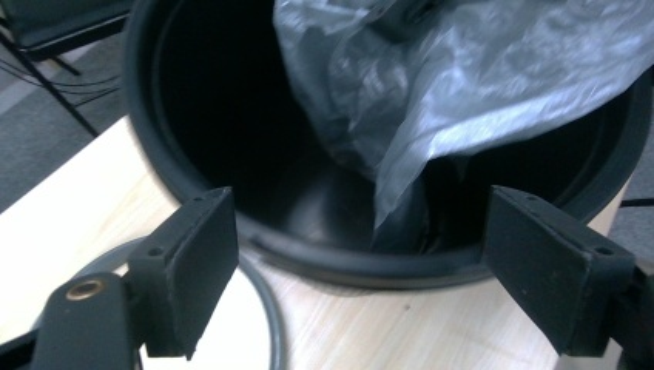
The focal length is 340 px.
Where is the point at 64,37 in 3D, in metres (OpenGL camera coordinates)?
(-0.698, 0.391, -0.882)

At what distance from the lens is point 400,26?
176 mm

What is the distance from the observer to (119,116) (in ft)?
4.085

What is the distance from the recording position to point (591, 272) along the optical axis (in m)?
0.062

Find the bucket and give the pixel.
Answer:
(340, 259)

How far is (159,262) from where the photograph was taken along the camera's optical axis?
0.063 meters

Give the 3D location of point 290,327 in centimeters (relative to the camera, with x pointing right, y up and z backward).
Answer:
(-3.7, -15.1, -35.0)

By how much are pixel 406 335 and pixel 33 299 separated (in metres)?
0.404

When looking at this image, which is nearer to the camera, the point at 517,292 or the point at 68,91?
the point at 517,292

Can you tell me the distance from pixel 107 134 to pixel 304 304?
1.153 ft

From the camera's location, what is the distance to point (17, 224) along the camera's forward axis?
396 mm

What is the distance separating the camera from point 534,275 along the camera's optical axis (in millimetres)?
77

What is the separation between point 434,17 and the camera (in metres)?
0.168

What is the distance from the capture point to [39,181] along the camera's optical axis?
1.135m

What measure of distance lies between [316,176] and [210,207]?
279 millimetres

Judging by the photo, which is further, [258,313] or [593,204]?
[258,313]

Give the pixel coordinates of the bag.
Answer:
[463, 85]

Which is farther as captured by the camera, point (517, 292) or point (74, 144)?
point (74, 144)

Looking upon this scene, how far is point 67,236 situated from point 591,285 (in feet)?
1.593
